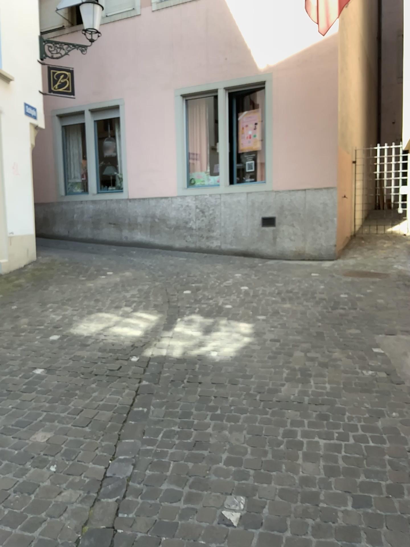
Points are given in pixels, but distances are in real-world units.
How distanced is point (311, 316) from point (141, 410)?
94.4 inches

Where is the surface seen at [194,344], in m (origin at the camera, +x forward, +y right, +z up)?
(4.05, -0.10, -0.64)

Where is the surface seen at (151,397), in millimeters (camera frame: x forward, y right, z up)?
(3057, -361, -836)

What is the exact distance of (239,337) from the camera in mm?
4172

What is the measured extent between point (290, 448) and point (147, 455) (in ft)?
2.46

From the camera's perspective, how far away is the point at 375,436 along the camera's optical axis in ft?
8.14

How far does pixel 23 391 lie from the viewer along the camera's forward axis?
3.14 metres

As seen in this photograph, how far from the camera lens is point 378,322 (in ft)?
14.7

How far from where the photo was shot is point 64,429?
2.66 meters

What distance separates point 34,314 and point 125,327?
1.14m

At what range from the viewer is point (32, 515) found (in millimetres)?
1991

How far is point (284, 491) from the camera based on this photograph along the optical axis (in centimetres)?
208

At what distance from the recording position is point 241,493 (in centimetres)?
208

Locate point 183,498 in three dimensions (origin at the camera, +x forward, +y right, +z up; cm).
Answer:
(207, -10, -102)

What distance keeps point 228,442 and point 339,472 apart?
598 millimetres

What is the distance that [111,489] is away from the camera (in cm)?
215

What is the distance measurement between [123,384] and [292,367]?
1.25 m

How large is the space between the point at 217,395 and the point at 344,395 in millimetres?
816
